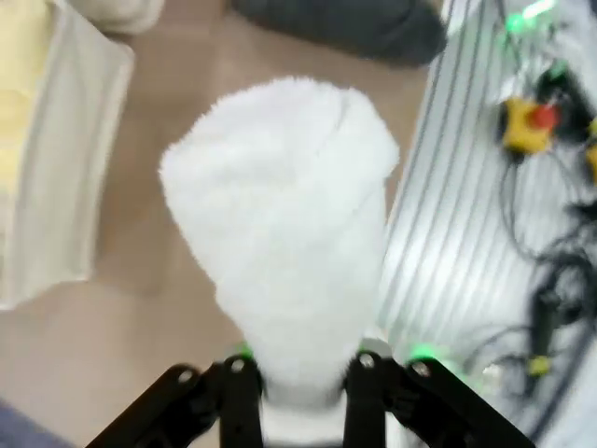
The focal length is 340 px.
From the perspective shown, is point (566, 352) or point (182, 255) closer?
point (182, 255)

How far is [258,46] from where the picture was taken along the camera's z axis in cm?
32.3

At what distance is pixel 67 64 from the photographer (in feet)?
0.699

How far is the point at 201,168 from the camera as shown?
0.088 metres

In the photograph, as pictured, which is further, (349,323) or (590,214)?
(590,214)

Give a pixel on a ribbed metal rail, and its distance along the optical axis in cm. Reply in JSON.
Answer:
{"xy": [457, 234], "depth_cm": 49.3}

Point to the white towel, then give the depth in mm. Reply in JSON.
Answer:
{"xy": [284, 234], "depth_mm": 90}

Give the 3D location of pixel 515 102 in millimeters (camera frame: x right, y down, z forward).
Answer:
(333, -194, 418)

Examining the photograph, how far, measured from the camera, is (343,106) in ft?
0.303

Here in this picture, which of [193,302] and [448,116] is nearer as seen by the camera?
[193,302]

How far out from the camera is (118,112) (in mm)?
323

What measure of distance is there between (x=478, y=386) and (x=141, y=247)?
1.714 ft

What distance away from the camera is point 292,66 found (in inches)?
12.84

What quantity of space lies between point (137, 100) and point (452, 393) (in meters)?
0.378

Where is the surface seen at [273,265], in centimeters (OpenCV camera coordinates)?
(-0.7, 1.0, 9.2)

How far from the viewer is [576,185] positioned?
48.3 centimetres

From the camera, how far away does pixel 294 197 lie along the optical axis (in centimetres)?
8.8

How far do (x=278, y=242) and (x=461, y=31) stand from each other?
577 mm

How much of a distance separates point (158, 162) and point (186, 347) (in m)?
0.210
